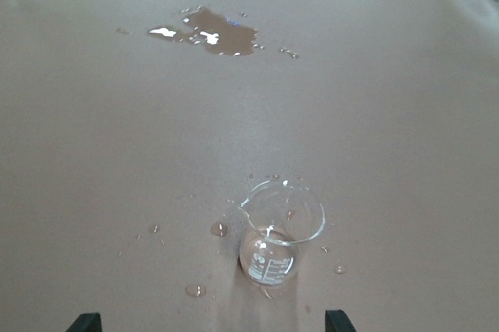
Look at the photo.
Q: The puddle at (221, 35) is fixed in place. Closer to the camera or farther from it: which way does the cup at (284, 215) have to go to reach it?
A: farther
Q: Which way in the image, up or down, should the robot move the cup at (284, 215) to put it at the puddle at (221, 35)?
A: up
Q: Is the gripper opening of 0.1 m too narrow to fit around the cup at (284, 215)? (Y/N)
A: N.
